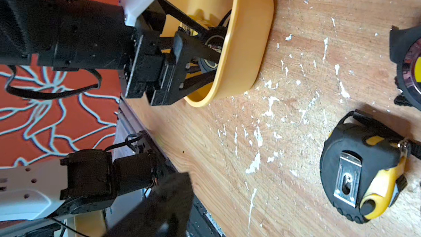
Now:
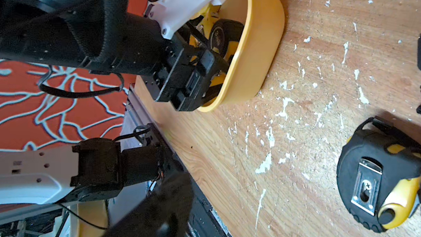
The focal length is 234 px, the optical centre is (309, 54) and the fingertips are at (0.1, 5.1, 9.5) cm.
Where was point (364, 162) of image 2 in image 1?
[345, 156]
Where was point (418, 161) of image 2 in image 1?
[394, 151]
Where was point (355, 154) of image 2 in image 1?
[336, 148]
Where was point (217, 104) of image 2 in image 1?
[206, 103]
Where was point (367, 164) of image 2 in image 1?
[348, 158]
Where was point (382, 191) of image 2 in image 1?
[363, 183]
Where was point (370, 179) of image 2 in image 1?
[351, 172]
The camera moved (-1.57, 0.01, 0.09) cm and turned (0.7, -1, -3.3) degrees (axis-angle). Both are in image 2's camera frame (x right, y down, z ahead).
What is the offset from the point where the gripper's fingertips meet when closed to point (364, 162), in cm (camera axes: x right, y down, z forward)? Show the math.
Match in image 1: (345, 156)
Lens distortion: small
Without the rotation = (345, 156) rotated by (-0.7, 1, 3.3) degrees = (343, 162)
Shift in x = 343 - 364 = -21 px
Pixels from centre = 343 - 309 = 34 px
Depth = (focal length × move right - pixels from centre × move ahead) / shift = (234 × (-1.57) - 34 × 0.09) / (-21) = (-367.38 - 3.06) / (-21) = -370.44 / (-21) = 17.6 cm
Right of the camera ≈ 4.2 cm
Down from the camera ≈ 7.6 cm
From the fingertips = (right, down, depth) - fingertips = (4.2, 7.6, 17.6) - (0.1, 5.1, 9.5) = (4.1, 2.5, 8.1) cm
Would closing now pinch that exact spot? no
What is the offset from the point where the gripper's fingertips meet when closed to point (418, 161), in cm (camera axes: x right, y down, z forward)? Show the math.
Match in image 1: (394, 151)
Lens distortion: small
Without the rotation = (394, 151) rotated by (-0.7, 1, 3.3) degrees = (393, 160)
Shift in x = 393 - 418 = -25 px
Pixels from centre = 393 - 309 = 84 px
Depth = (focal length × move right - pixels from centre × move ahead) / shift = (234 × (-1.57) - 84 × 0.09) / (-25) = (-367.38 - 7.56) / (-25) = -374.94 / (-25) = 15.0 cm
Right of the camera ≈ 7.0 cm
Down from the camera ≈ 6.4 cm
From the fingertips = (right, down, depth) - fingertips = (7.0, 6.4, 15.0) - (0.1, 5.1, 9.5) = (6.9, 1.3, 5.5) cm
Would closing now pinch that exact spot? no
